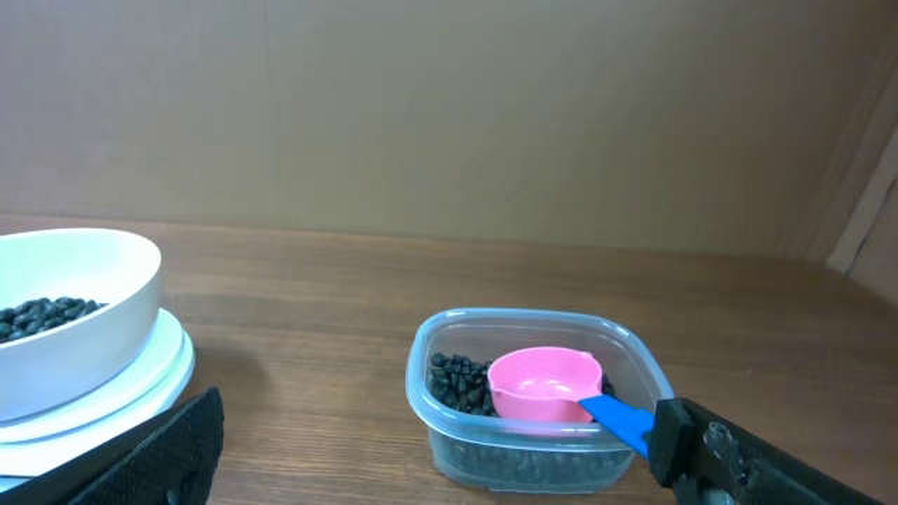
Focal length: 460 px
<question>How far should you strafe to line up with the pink scoop? Roughly is fine.</question>
<answer>Right: 7 cm.</answer>
<question>Relative to my fingertips, how far to the side is the white bowl at 79,264? Roughly is fine.</question>
<answer>Left: 29 cm.</answer>
<question>the depth at the white bowl at 79,264? Roughly is fine.</question>
<answer>36 cm.</answer>
